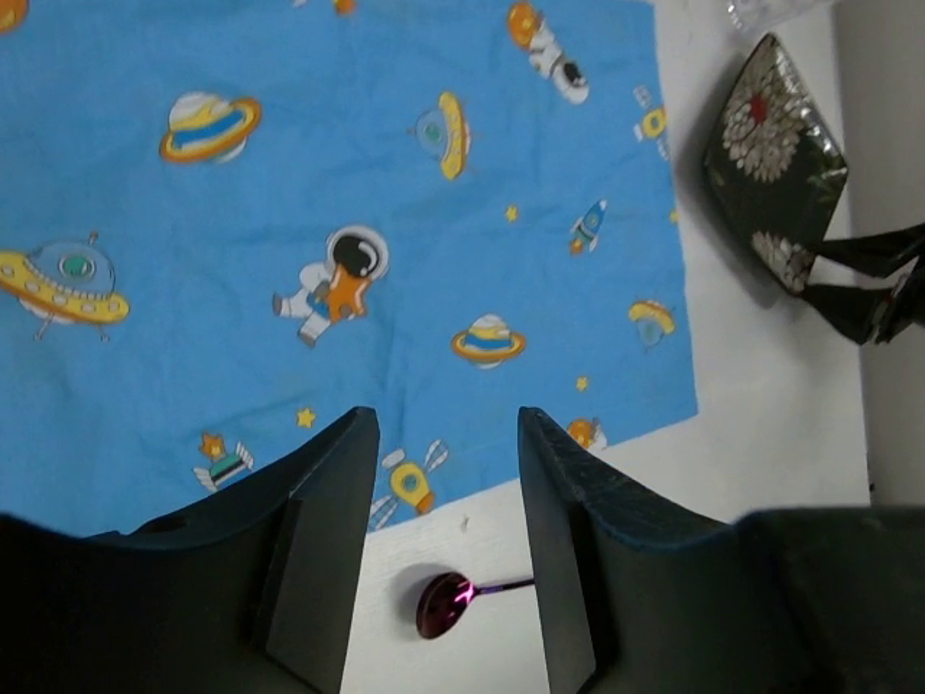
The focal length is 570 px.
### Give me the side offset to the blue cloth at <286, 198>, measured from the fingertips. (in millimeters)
left 95 millimeters

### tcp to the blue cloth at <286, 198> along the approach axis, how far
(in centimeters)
18.8 centimeters

